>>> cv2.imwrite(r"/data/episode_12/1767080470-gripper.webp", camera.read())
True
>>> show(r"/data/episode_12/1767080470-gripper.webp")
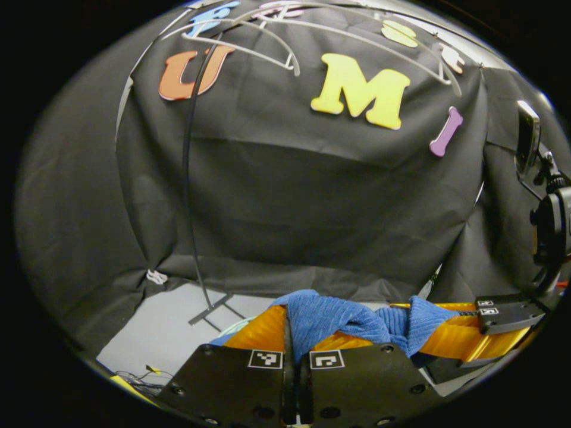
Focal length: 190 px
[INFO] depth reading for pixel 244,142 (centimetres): 55.3
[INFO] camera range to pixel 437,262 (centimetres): 65.7
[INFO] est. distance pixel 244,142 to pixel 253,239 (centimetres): 42.5
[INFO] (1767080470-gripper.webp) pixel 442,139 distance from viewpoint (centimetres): 47.7
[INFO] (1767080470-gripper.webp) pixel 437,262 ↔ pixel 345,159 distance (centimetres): 69.9
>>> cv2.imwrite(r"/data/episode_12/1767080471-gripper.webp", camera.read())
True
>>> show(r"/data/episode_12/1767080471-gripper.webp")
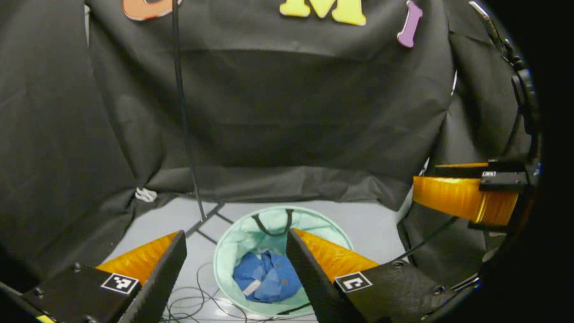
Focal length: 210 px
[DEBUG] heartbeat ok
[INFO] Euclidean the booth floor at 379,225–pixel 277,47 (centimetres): 103.7
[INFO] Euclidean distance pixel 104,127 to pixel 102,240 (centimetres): 61.3
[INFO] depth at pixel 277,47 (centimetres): 56.4
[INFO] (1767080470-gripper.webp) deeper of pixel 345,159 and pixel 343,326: pixel 345,159
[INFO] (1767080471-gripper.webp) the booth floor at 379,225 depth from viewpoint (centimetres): 96.1
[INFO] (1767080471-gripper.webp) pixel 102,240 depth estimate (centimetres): 58.3
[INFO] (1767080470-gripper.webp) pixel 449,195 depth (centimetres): 55.0
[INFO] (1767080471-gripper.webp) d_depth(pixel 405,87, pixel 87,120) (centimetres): 23.7
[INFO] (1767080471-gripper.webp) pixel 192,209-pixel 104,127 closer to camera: pixel 104,127
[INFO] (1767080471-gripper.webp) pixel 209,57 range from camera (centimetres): 54.9
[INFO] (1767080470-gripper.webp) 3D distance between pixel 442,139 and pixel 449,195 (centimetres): 25.8
